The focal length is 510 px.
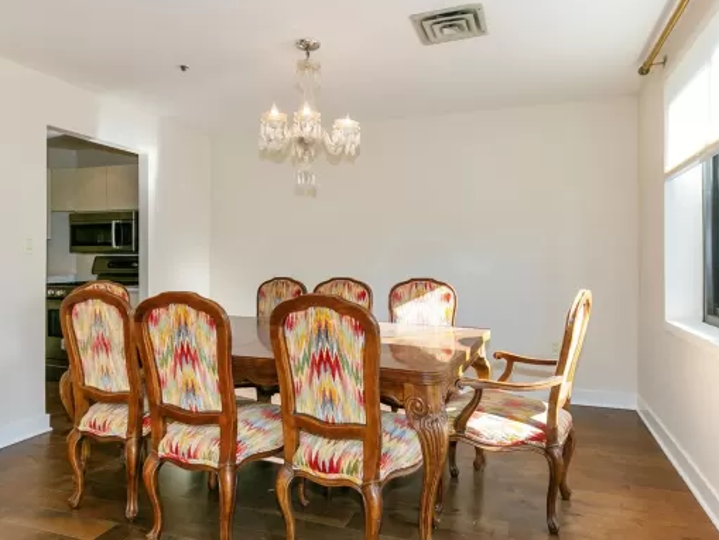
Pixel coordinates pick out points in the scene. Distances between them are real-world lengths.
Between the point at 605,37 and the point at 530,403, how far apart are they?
82.5 inches

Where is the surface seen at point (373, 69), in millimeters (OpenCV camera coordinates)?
(93, -1347, 3379)

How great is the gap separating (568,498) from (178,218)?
3.92 m

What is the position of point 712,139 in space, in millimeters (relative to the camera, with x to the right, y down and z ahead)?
(1640, -609, 2381)

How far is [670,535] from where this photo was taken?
218 centimetres

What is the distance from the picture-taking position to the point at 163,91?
150 inches

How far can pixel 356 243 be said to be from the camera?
4.78m

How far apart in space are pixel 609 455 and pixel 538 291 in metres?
1.52

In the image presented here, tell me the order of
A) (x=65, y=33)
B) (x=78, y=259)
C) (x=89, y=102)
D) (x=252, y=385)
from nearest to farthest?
(x=252, y=385) → (x=65, y=33) → (x=89, y=102) → (x=78, y=259)

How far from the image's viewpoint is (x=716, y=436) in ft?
7.67

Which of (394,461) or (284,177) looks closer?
(394,461)

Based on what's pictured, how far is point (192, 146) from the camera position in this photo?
196 inches

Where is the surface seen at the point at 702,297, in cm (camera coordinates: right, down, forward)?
(199, 16, 300)

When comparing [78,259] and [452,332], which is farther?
[78,259]

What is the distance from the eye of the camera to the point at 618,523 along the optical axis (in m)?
2.27

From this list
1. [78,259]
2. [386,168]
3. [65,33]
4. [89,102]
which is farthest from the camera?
[78,259]

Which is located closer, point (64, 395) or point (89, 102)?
point (64, 395)

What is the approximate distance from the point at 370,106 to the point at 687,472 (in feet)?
10.8

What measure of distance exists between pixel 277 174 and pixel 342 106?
110 centimetres

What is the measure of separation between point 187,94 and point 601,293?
12.0 ft

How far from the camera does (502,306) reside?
436 cm

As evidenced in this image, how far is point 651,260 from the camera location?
11.6 feet

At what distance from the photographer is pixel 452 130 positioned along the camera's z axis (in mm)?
4459
